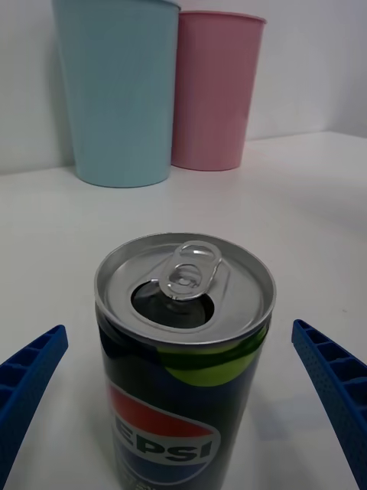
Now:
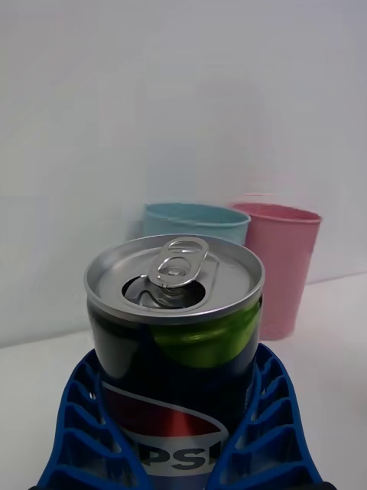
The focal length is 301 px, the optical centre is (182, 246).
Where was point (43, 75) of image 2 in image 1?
out of view
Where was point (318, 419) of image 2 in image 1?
[257, 211]
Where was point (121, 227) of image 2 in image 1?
[32, 34]
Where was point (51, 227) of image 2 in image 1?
out of view
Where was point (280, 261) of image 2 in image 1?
[220, 71]
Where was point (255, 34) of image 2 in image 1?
out of view
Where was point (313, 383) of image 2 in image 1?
[256, 193]
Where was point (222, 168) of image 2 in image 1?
out of view
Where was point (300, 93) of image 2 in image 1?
out of view
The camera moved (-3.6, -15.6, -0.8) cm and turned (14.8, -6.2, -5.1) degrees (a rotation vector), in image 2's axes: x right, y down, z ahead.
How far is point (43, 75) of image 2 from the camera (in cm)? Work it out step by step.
Match in image 1: out of view, so can't triangulate
Depth ≈ 38.5 cm
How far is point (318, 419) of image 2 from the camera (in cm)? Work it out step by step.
Match in image 1: (257, 211)
Lens distortion: small
Corrected for the turn = (257, 211) rotated by (-14.8, 6.2, 5.1) degrees = (293, 298)
Disparity in y = 298 − 419 = -121 px
Pixels from centre = 298 − 246 = 52 px
Depth = (focal length × move down − pixels from centre × move ahead) / disparity = (301 × (-15.6) − 52 × (-0.8)) / (-121) = (-4695.6 − (-41.6)) / (-121) = -4654 / (-121) = 38.5 cm
